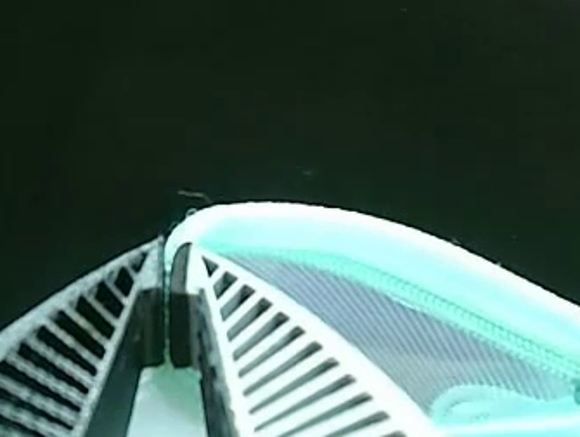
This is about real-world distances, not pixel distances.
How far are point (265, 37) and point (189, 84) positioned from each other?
0.046 metres

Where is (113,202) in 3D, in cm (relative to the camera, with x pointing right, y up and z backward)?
(-7.9, 0.7, -34.4)

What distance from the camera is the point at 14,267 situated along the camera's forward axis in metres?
0.331

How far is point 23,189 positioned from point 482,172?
0.212 m

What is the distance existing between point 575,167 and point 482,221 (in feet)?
0.186

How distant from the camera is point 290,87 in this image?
0.374 m

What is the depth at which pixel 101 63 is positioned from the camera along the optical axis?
362mm

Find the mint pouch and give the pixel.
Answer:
(431, 318)

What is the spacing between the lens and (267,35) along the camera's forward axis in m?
0.380

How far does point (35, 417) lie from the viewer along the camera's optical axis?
96mm

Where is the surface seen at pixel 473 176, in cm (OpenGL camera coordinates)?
(8.6, 2.0, -37.4)

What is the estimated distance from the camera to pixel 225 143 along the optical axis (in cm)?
36.1

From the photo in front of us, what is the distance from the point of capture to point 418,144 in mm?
374

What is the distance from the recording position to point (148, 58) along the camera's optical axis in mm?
367

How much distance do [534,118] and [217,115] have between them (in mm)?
155
